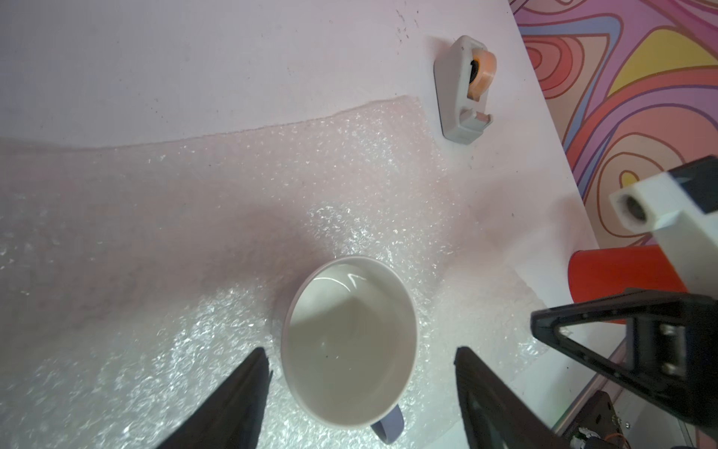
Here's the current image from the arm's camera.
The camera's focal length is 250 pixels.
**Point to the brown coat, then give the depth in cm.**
I don't see a brown coat.

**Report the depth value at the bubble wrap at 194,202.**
Estimated at 19.3 cm.

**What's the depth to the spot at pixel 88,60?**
Close to 18.1 cm.

